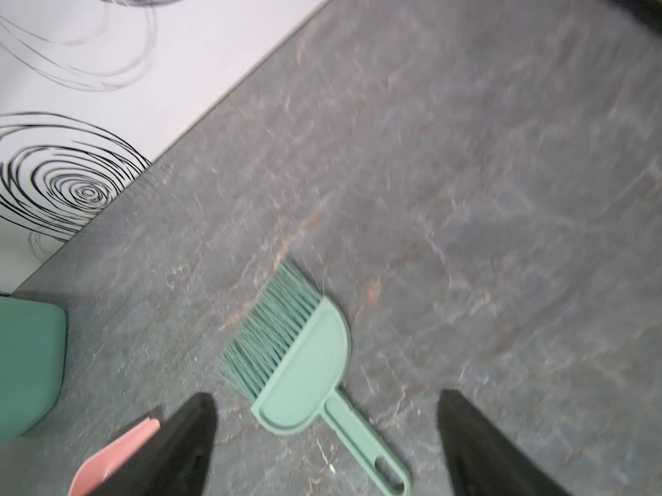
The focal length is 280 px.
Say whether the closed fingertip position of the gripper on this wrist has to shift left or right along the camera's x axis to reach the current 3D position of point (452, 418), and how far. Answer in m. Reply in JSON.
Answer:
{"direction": "right", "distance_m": 0.040}

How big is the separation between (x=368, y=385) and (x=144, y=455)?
185 mm

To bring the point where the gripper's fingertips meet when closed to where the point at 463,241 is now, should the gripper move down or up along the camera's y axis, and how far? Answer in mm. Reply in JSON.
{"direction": "up", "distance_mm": 55}

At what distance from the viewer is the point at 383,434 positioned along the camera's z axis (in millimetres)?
210

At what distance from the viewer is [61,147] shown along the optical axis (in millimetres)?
470

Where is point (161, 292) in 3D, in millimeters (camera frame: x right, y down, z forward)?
(-235, 57, 379)

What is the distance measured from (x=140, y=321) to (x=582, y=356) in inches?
18.57

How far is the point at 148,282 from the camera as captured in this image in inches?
15.71

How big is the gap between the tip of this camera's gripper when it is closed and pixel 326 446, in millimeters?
166

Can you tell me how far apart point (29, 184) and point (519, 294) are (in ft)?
2.549

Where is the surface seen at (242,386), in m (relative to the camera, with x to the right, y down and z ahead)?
(-0.089, 0.130, 0.278)

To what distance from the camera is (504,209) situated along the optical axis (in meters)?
0.214

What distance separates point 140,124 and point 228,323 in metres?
0.393

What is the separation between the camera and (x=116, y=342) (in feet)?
1.296

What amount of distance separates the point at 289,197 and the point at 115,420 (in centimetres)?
35.0

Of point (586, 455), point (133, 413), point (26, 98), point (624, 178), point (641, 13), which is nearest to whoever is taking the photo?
point (586, 455)

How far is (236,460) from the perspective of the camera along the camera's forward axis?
259mm

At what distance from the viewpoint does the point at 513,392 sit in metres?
0.183

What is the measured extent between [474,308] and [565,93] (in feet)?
0.563

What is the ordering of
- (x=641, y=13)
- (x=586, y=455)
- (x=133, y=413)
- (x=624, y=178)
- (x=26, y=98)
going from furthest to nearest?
(x=26, y=98) → (x=133, y=413) → (x=641, y=13) → (x=624, y=178) → (x=586, y=455)

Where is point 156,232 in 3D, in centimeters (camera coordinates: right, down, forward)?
(-27.0, -2.3, 42.4)

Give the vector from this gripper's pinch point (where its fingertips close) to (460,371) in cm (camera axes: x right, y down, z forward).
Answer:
(9.5, 3.2, 10.5)

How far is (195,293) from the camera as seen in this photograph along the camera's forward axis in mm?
346

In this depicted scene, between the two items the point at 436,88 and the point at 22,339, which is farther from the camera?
the point at 22,339

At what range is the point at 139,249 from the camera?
0.432 m

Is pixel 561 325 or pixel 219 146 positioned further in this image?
pixel 219 146
